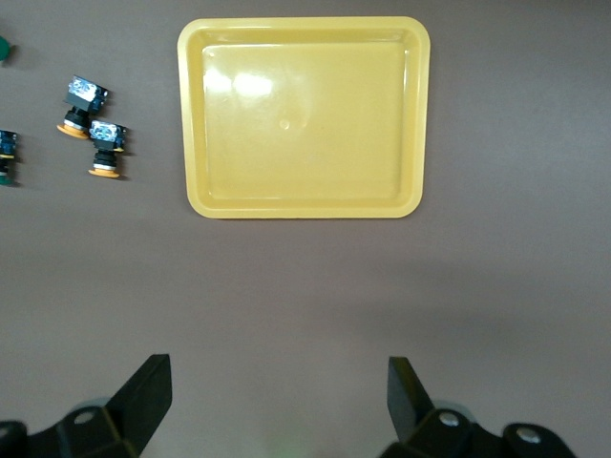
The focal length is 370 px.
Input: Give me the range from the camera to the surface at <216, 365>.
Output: About 23.9 in.
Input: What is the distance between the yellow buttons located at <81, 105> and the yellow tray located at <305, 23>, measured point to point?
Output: About 12.9 in.
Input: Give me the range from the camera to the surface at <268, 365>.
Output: About 23.8 in.
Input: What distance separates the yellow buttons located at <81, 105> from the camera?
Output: About 19.9 in.
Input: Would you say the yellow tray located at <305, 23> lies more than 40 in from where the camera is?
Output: No.
